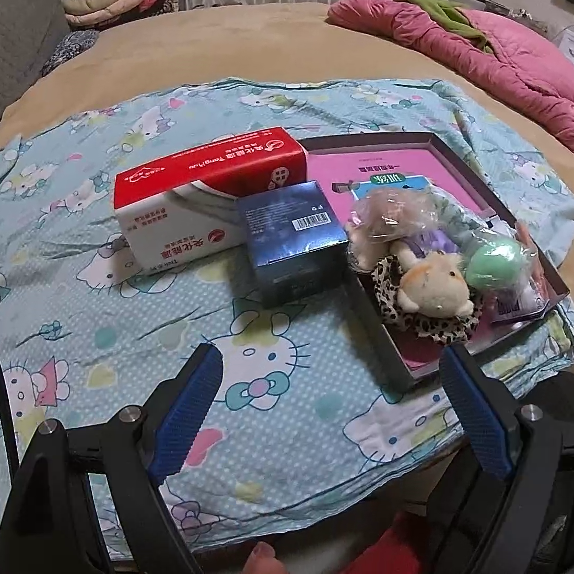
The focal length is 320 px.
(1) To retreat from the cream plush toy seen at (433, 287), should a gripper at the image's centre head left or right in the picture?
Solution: left
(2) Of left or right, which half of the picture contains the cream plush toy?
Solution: right
